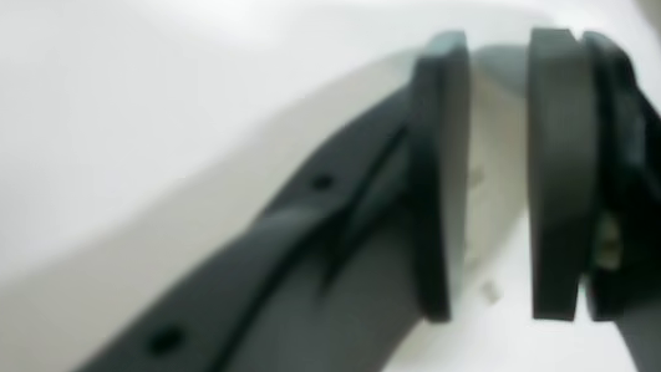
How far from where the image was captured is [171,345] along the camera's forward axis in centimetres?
6.9

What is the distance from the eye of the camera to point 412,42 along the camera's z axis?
0.124 m

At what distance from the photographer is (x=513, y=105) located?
123mm

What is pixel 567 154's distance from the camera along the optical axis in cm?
8.4

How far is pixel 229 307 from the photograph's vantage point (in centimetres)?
6.9
